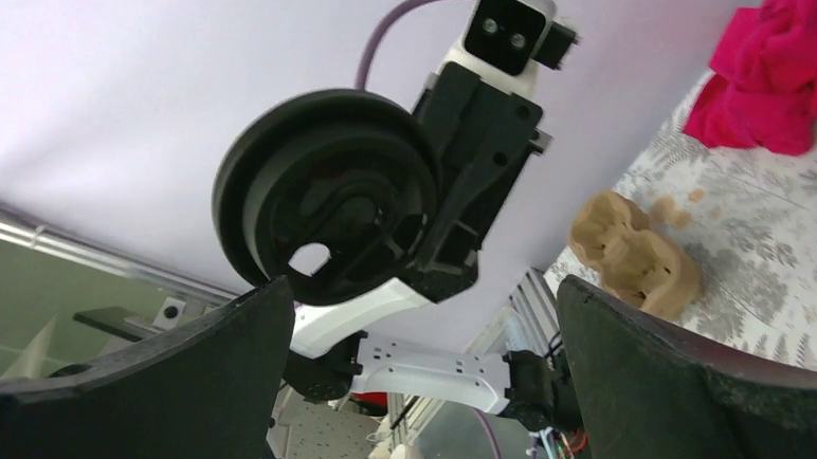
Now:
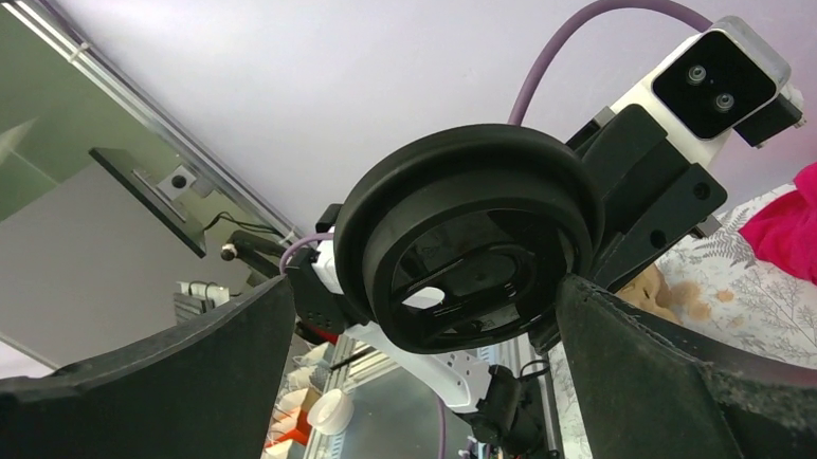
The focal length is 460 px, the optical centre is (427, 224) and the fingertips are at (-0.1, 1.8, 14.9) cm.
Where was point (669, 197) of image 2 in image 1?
[498, 124]
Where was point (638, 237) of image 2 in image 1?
[484, 162]
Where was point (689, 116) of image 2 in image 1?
[497, 60]
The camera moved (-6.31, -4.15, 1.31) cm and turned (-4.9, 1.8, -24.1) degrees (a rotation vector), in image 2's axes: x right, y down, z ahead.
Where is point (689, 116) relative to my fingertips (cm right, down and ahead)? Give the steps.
Match in image 1: (497, 60)
Lens distortion: small
Corrected for the turn = (497, 60) rotated by (4.9, -1.8, 24.1) degrees = (555, 58)
Parallax in x = 555 - 689 = -134 px
Pixels from centre = 555 - 427 = 128 px
Depth = (focal length × move right - pixels from centre × move ahead) / parallax = (460 × (-6.31) - 128 × 1.31) / (-134) = (-2902.6 - 167.68) / (-134) = -3070.28 / (-134) = 22.9 cm
Right of the camera ≈ 13.2 cm
Down from the camera ≈ -5.4 cm
From the fingertips = (right, down, depth) - fingertips = (13.2, -5.4, 22.9) - (-0.1, 1.8, 14.9) = (13.3, -7.2, 8.0) cm
If I closed now, would that point be between the fingertips? no
